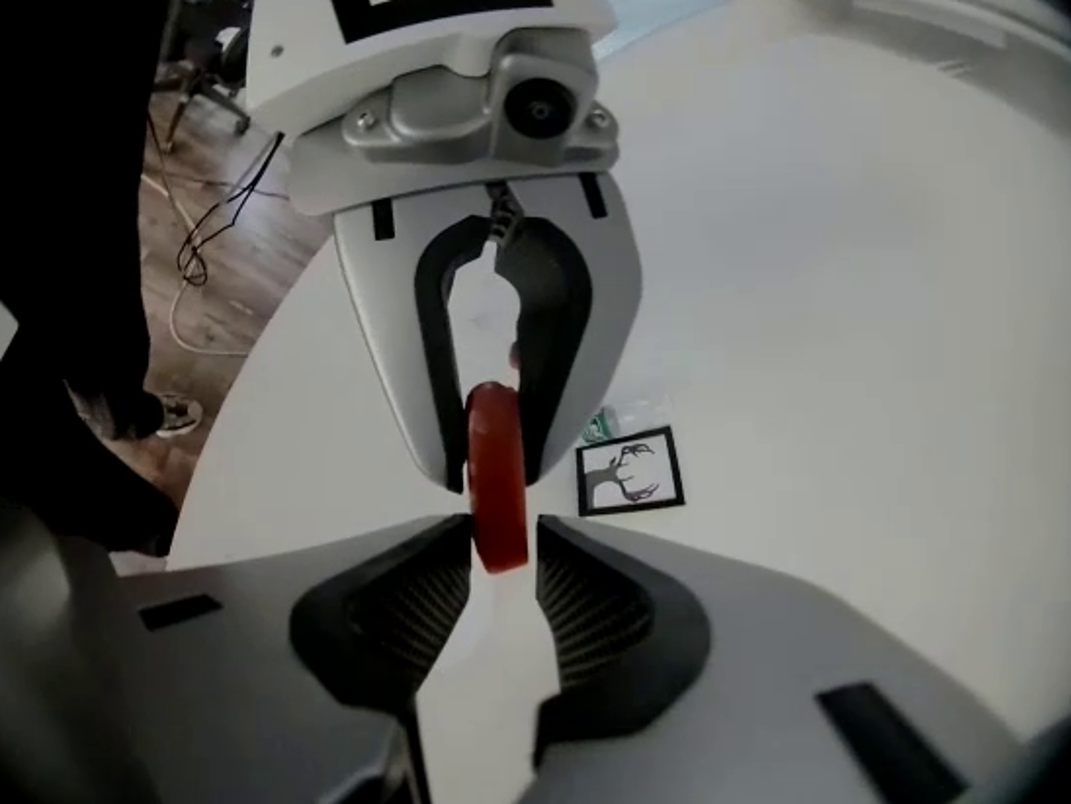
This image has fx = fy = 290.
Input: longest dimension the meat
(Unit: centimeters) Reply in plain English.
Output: It measures roughly 5.8 cm.
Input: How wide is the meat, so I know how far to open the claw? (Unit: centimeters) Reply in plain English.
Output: Just about 1.7 cm.
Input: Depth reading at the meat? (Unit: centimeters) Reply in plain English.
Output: Its depth is about 8.4 cm.
